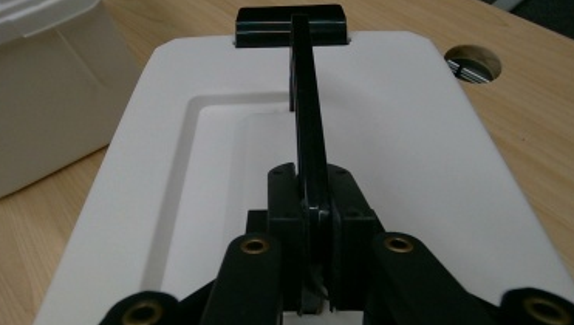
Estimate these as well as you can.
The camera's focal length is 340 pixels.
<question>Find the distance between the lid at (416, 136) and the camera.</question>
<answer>About 17.1 cm from the camera.</answer>
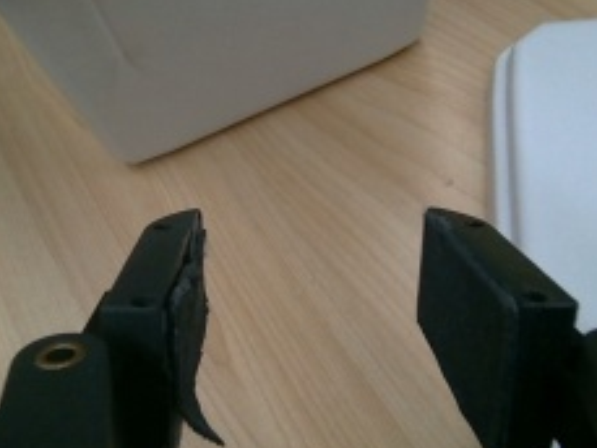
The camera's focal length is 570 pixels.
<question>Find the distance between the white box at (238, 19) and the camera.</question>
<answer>About 20.5 cm from the camera.</answer>
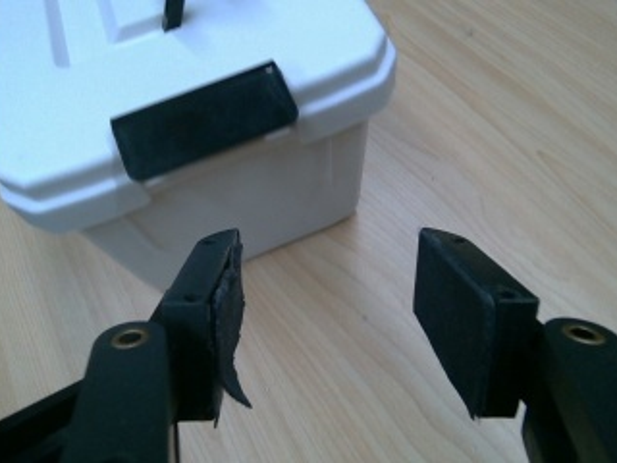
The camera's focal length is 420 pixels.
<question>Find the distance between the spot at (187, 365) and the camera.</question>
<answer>About 7.3 cm from the camera.</answer>
